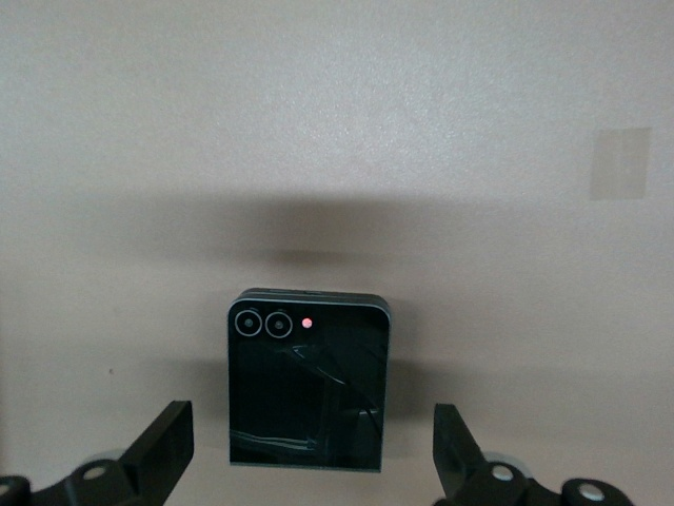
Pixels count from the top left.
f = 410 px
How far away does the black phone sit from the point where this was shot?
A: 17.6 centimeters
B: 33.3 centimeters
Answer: A
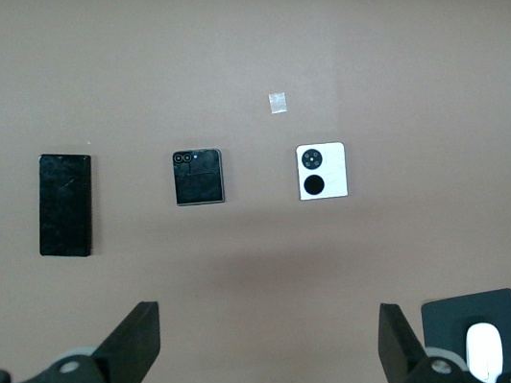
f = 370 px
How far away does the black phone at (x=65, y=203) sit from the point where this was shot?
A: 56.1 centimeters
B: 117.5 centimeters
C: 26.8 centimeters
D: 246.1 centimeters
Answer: A
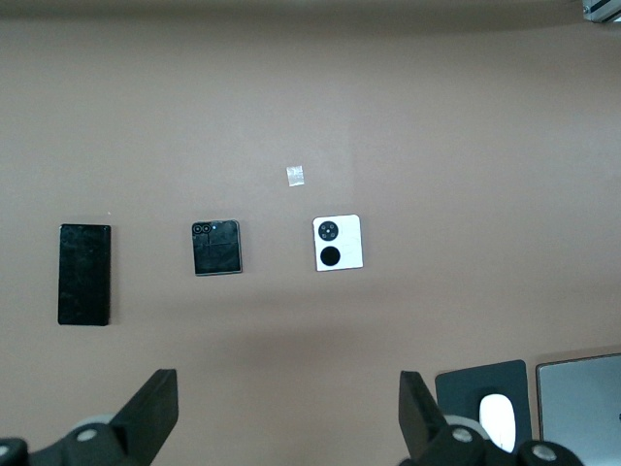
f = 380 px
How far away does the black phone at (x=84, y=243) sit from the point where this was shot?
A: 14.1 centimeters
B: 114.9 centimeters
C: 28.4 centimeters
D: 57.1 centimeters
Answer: D
